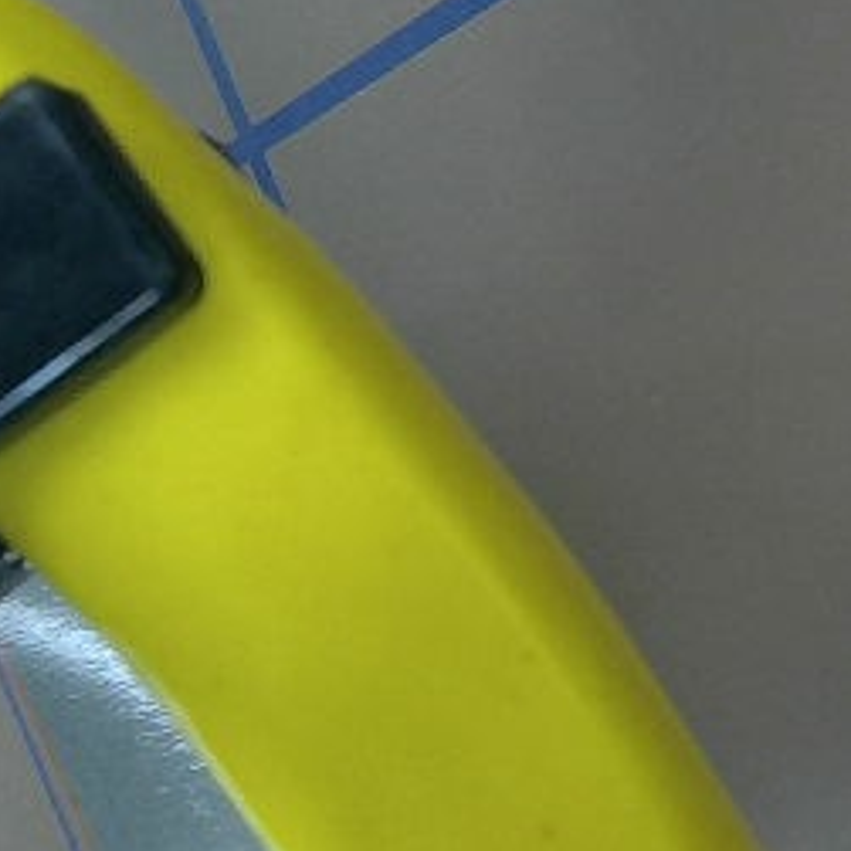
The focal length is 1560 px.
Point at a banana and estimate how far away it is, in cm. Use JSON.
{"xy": [415, 689], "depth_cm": 12.7}
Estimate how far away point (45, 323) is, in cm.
12.2
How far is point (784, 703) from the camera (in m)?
0.487
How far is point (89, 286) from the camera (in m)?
0.122
